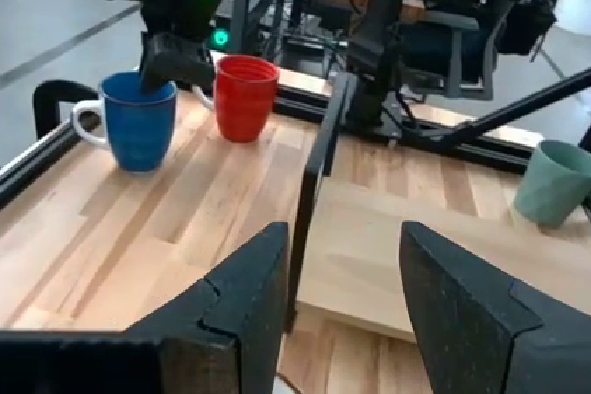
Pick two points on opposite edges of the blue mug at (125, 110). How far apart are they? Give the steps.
Real size ≈ 10.4 cm
Endpoints: (113, 153), (137, 73)
Size in the image = √((137 − 113)² + (153 − 73)²) = 84 px
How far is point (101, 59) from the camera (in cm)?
269.3
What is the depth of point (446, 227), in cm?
52.3
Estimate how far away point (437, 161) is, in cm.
73.5
